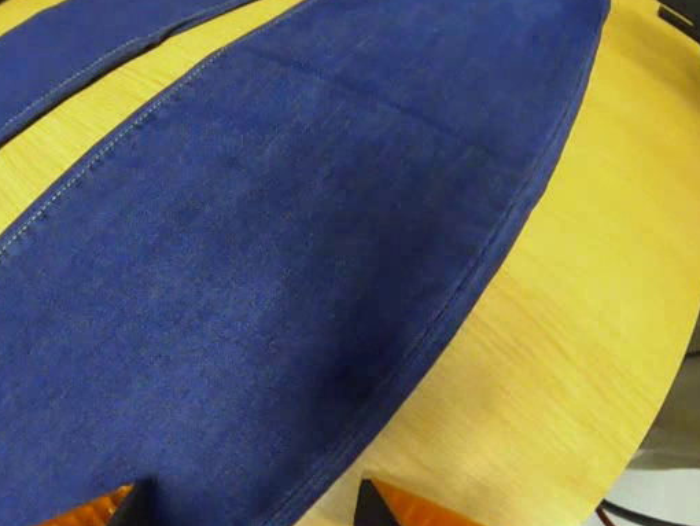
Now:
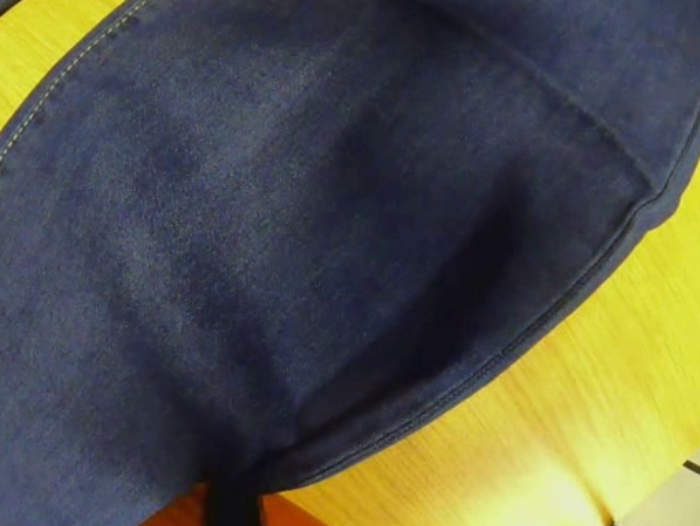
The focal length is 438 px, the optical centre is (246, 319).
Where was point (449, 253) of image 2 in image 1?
[402, 236]
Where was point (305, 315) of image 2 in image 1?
[308, 289]
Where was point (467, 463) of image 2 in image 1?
[468, 394]
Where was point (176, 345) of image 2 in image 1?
[212, 323]
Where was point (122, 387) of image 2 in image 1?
[167, 365]
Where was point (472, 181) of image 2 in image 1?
[406, 189]
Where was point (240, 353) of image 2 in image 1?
[264, 323]
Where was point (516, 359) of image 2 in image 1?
[475, 300]
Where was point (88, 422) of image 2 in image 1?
[133, 402]
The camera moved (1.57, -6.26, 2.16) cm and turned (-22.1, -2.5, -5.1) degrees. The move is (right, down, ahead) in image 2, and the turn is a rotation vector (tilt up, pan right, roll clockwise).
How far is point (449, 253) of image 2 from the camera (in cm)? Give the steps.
Same point in image 1: (402, 236)
Lens distortion: too large to triangulate
Depth: about 10.2 cm
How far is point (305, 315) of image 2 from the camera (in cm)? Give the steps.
Same point in image 1: (308, 289)
Lens distortion: small
With the camera's turn undone = (308, 289) rotated by (22.1, 2.5, 5.1) degrees = (347, 112)
Parallax in y = 112 - 315 = -203 px
Pixels from centre = 112 - 319 = -207 px
Depth = (focal length * move down - pixels from centre * move ahead) / parallax = (438 * (-6.26) - (-207) * 2.16) / (-203) = (-2741.88 - (-447.12)) / (-203) = -2294.76 / (-203) = 11.3 cm
